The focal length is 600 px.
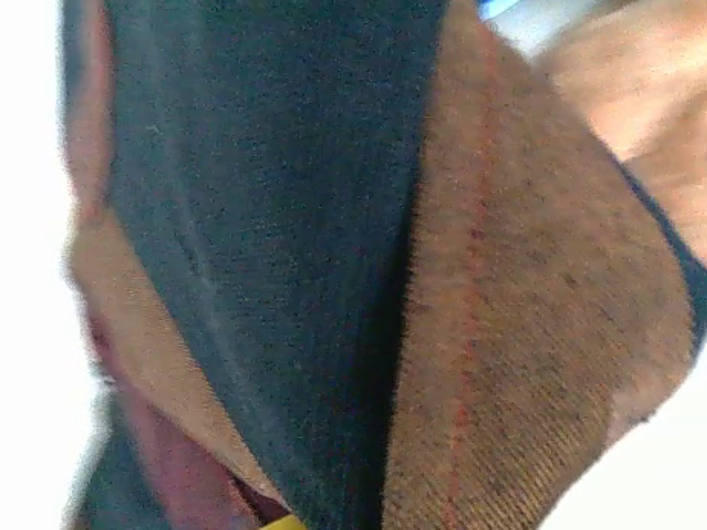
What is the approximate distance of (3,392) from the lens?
264mm

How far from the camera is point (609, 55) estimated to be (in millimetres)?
243

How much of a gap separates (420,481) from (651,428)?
1.197ft

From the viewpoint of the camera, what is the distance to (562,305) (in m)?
0.07

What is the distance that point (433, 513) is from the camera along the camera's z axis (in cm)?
6.0

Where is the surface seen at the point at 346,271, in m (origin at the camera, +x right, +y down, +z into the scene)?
(-0.001, 0.001, 0.075)

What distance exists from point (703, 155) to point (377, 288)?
298 millimetres

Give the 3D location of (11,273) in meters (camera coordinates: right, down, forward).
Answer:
(-0.153, 0.004, 0.269)

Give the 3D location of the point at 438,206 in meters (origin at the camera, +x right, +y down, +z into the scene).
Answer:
(0.010, -0.007, 0.072)

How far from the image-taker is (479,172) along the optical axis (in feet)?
0.24

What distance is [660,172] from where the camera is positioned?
11.53 inches

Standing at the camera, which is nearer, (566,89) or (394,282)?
(394,282)

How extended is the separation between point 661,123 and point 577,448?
0.29 m

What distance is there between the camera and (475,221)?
72 millimetres

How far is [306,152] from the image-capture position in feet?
0.27

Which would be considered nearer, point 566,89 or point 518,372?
point 518,372

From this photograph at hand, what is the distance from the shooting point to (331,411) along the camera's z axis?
7.1 cm

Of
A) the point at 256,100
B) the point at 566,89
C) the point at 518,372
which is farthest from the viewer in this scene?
the point at 566,89

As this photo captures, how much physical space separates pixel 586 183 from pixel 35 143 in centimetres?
26.9

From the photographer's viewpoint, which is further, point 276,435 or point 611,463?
point 611,463

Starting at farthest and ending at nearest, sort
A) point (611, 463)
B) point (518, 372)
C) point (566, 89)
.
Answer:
point (611, 463), point (566, 89), point (518, 372)

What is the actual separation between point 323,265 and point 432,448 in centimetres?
2.6

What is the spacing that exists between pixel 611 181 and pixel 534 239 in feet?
0.05
